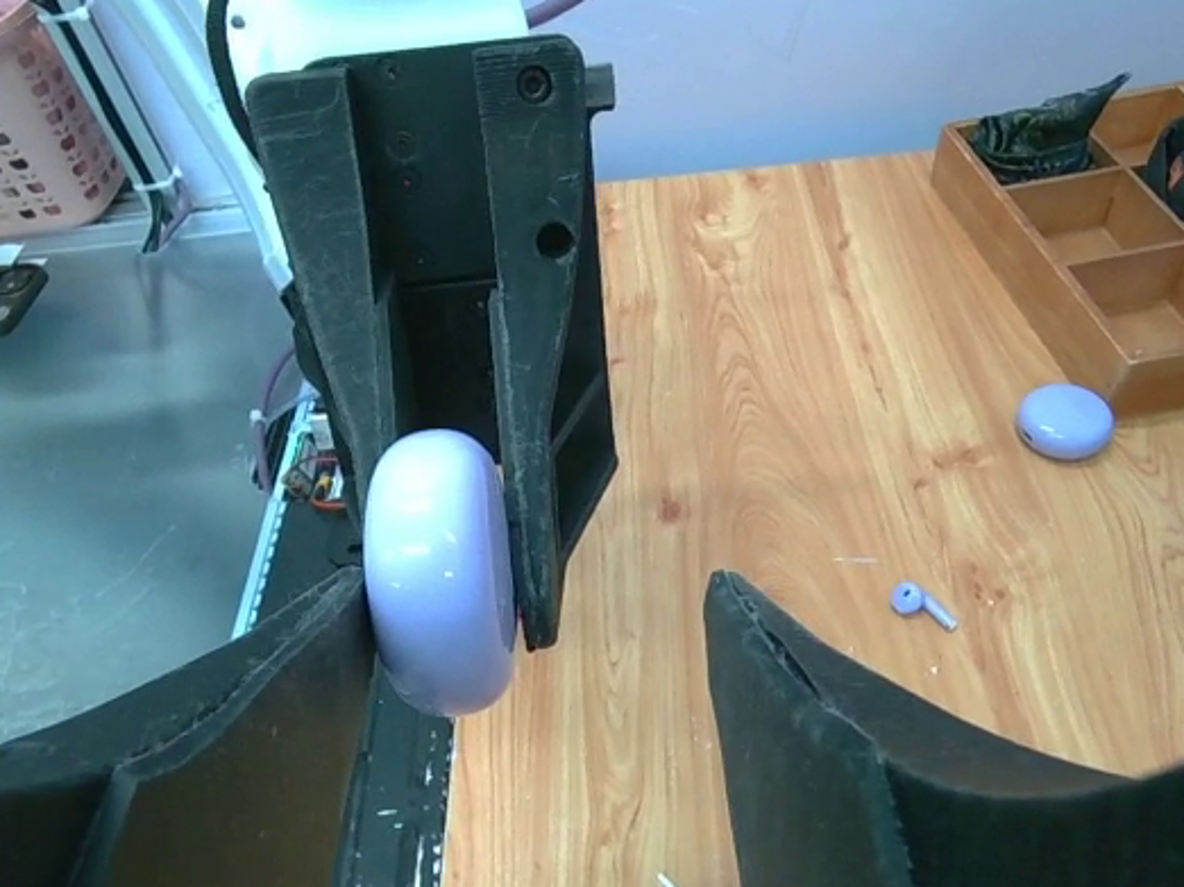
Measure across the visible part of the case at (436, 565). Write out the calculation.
Actual span ≈ 4.7 cm
Endpoints: (425, 432), (450, 715)
Span in pixels = √((450 - 425)² + (715 - 432)²) = 284 px
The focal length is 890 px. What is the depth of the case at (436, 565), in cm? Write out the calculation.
Depth = focal length · actual span / span in pixels = 890 · 4.7 / 284 = 14.7 cm
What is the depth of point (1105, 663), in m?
0.419
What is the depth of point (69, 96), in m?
0.707
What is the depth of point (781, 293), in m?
0.617
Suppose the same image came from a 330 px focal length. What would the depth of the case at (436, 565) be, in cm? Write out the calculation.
Depth = focal length · actual span / span in pixels = 330 · 4.7 / 284 = 5.5 cm
